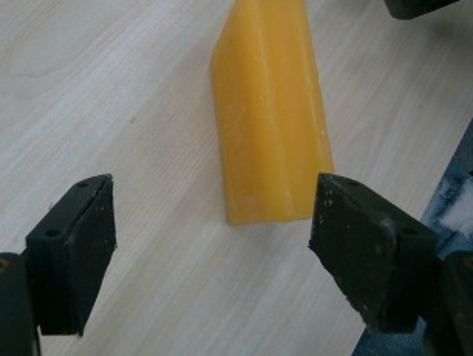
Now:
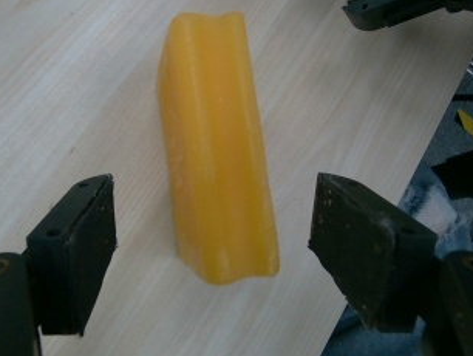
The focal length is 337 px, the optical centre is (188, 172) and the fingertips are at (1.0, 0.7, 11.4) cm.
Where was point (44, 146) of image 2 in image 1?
[108, 114]
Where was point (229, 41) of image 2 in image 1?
[291, 10]
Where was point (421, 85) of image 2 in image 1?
[454, 80]
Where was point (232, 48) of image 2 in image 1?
[294, 16]
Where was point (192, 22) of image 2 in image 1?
out of view
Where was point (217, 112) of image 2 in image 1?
[280, 70]
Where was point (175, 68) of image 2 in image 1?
[240, 36]
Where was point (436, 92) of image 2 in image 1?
[469, 86]
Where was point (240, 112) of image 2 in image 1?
[301, 71]
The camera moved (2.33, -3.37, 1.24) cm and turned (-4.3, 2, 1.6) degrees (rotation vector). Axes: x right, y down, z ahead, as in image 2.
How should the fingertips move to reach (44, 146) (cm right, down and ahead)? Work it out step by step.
Same point in image 1: (108, 114)
Lens distortion: small
Corrected for the turn = (108, 114) rotated by (4.3, -2, -1.6) degrees = (92, 89)
Disparity in y = 89 - 146 = -57 px
Pixels from centre = 89 - 172 = -83 px
Depth = (focal length * move down - pixels from centre * move ahead) / disparity = (337 * (-3.37) - (-83) * 1.24) / (-57) = (-1135.69 - (-102.92)) / (-57) = -1032.77 / (-57) = 18.1 cm
Right of the camera = (x - centre x) * depth / focal length = (44 - 188) * 18.1 / 337 = -7.7 cm
Down from the camera = (y - centre y) * depth / focal length = (146 - 172) * 18.1 / 337 = -1.4 cm
Offset = (right, down, depth) - fingertips = (-7.7, -1.4, 18.1) - (1.0, 0.7, 11.4) = (-8.7, -2.1, 6.7) cm
Is that point where the fingertips would close? no
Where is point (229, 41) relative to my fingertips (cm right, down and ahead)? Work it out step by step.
Same point in image 1: (291, 10)
Lens distortion: small
Corrected for the turn = (291, 10) rotated by (4.3, -2, -1.6) degrees = (277, -23)
Disparity in y = -23 - 41 = -64 px
Pixels from centre = -23 - 172 = -195 px
Depth = (focal length * move down - pixels from centre * move ahead) / disparity = (337 * (-3.37) - (-195) * 1.24) / (-64) = (-1135.69 - (-241.8)) / (-64) = -893.89 / (-64) = 14.0 cm
Right of the camera = (x - centre x) * depth / focal length = (229 - 188) * 14.0 / 337 = 1.7 cm
Down from the camera = (y - centre y) * depth / focal length = (41 - 172) * 14.0 / 337 = -5.4 cm
Offset = (right, down, depth) - fingertips = (1.7, -5.4, 14.0) - (1.0, 0.7, 11.4) = (0.7, -6.1, 2.6) cm
Is that point where the fingertips would close? no
